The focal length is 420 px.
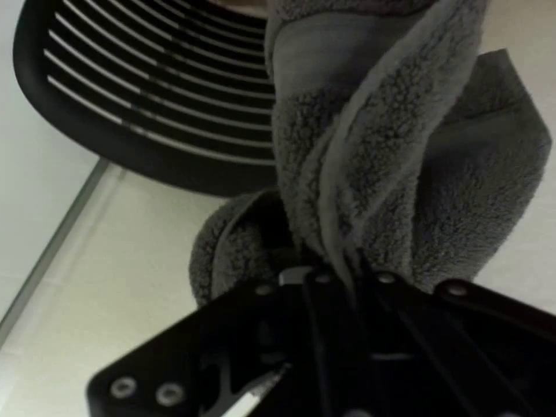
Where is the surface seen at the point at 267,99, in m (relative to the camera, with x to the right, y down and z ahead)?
(-0.017, -0.167, 0.649)

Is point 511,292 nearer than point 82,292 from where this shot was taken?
Yes

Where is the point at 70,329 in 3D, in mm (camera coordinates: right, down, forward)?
(-302, 177, 606)

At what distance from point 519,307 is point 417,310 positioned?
0.104ft

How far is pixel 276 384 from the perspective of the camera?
90 millimetres

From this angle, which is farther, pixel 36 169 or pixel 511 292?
pixel 36 169

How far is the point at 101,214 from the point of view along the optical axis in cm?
72.7

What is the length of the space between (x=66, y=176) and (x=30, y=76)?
29.4 cm

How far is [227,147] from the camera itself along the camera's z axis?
1.993 ft

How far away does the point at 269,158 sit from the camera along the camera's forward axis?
0.596 meters

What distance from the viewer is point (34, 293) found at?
0.659 meters

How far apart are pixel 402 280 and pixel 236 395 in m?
0.059

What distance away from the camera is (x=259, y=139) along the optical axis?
611 mm

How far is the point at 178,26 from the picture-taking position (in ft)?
2.188

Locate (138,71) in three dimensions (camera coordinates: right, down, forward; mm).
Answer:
(-207, -203, 620)

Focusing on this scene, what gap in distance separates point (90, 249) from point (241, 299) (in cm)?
64.7

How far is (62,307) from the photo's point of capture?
0.634m

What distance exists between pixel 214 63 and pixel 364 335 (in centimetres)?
63.8

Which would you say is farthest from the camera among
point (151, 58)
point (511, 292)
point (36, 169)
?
point (36, 169)

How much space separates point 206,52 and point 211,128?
0.457 feet

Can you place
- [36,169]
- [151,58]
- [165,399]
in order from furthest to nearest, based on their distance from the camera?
[36,169] → [151,58] → [165,399]

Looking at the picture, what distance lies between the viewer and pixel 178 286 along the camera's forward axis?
0.605 m
